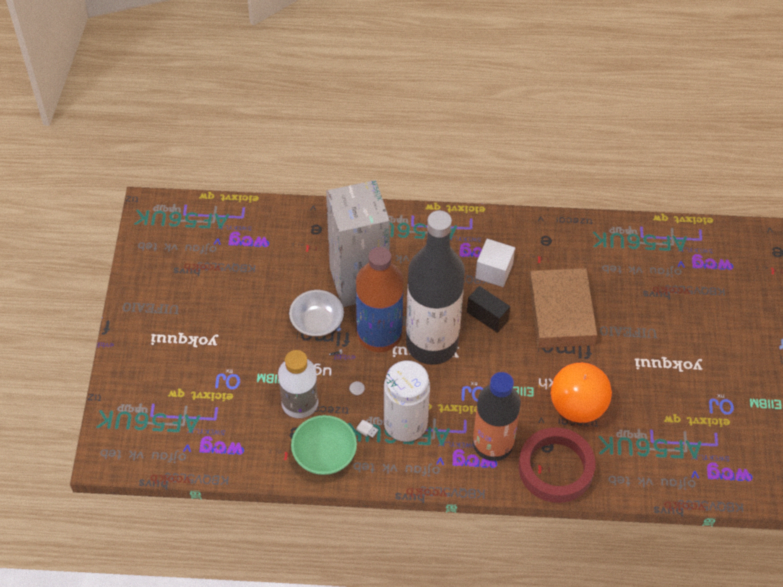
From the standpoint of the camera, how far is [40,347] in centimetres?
291.9

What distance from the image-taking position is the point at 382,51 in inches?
132.32

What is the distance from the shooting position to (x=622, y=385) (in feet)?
6.79

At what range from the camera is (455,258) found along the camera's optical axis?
192.1cm

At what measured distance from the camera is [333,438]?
6.610 ft

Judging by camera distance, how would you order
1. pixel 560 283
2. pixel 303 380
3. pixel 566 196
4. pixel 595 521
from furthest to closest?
pixel 566 196, pixel 595 521, pixel 560 283, pixel 303 380

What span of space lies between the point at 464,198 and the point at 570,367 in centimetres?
116.9

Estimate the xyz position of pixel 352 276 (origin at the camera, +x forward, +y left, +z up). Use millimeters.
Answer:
(2076, 56, 25)

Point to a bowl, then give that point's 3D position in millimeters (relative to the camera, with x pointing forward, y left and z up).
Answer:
(323, 445), at (2009, 94, -210)

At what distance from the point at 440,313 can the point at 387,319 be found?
9.1 centimetres

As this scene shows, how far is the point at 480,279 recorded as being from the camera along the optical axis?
2165 mm

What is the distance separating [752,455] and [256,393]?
27.42 inches

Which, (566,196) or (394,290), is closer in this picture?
(394,290)

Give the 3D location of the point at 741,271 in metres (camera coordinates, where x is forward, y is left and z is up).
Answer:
(2.178, -0.524, 0.033)

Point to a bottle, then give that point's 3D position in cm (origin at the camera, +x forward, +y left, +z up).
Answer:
[379,302], at (198.4, 1.6, -1.2)

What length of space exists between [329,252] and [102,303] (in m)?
0.93

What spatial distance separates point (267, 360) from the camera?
2087 millimetres

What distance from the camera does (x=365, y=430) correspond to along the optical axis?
2017 millimetres

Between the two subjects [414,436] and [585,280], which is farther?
[585,280]
